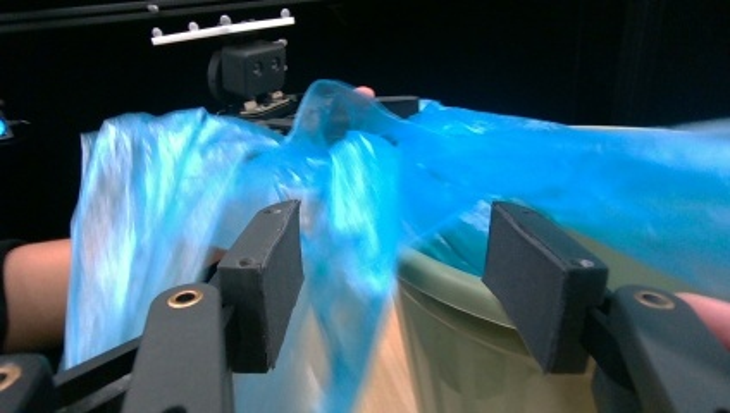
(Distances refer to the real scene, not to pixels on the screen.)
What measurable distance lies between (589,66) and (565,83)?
0.319ft

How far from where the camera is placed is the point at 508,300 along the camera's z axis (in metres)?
0.092

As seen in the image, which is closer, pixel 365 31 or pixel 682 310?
pixel 682 310

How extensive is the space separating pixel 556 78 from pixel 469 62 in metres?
0.341

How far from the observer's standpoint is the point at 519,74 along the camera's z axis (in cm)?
128.1

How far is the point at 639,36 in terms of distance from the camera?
1.223m

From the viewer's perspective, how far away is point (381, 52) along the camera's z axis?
3.865 feet

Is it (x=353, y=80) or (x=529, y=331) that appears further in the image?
(x=353, y=80)

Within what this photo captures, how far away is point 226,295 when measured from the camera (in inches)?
2.88

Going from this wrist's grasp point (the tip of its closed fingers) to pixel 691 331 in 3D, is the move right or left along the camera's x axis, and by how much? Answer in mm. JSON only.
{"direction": "right", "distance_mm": 42}

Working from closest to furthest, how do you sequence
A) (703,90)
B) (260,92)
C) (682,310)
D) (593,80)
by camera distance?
(682,310) → (260,92) → (703,90) → (593,80)

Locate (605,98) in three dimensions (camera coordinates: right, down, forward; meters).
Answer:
(0.887, -0.394, 1.365)

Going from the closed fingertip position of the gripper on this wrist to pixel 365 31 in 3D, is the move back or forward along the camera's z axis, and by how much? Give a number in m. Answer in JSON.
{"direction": "forward", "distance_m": 1.036}

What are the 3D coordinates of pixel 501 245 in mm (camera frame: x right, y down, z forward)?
(35, 10, 94)

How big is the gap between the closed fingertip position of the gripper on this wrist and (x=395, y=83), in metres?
1.190

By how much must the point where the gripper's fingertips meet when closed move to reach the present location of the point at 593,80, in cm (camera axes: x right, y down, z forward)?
(81.2, -45.9, 121.8)

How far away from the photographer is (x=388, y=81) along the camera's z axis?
47.95 inches

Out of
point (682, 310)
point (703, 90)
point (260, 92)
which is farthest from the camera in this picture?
point (703, 90)

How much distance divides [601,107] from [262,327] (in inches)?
64.24

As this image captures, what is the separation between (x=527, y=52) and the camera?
1.250 metres

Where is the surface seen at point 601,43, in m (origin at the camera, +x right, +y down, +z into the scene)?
(0.818, -0.559, 1.277)

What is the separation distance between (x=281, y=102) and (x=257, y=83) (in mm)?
21

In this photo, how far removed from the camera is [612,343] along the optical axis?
64 millimetres

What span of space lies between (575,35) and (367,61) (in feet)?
2.354

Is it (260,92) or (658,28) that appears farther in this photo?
(658,28)

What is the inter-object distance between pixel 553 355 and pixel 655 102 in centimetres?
157.2

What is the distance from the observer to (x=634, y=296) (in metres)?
0.066
